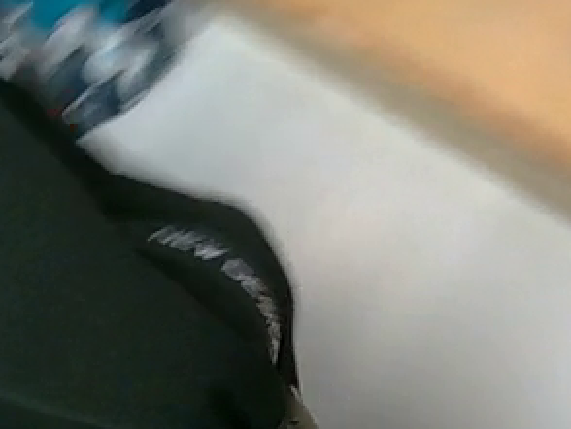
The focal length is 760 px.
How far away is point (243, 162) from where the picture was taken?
1.803ft

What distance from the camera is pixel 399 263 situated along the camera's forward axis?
47.4 cm

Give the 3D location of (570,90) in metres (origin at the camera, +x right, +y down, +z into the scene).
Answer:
(0.178, -0.077, 0.495)

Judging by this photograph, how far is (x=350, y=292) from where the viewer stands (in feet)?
1.553

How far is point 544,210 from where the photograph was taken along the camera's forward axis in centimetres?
46.3

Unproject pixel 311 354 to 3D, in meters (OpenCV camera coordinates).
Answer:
(0.016, 0.086, 0.458)

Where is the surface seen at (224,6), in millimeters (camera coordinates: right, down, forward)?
(-49, -161, 622)

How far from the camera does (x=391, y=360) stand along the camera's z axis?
443 millimetres

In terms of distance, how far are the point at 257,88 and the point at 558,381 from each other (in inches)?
11.90

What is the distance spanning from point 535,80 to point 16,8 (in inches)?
14.16

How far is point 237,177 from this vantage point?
1.786 ft

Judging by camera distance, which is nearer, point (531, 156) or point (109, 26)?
point (531, 156)

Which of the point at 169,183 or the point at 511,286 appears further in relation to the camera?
the point at 169,183

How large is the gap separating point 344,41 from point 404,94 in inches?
2.21

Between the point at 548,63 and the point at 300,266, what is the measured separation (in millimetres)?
207

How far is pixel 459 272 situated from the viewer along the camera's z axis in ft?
1.507

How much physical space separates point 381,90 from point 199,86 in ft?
0.496

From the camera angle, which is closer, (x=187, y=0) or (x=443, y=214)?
(x=443, y=214)

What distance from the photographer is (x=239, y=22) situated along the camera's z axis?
618mm

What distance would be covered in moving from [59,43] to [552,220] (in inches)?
14.66

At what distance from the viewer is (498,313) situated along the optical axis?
1.442 feet
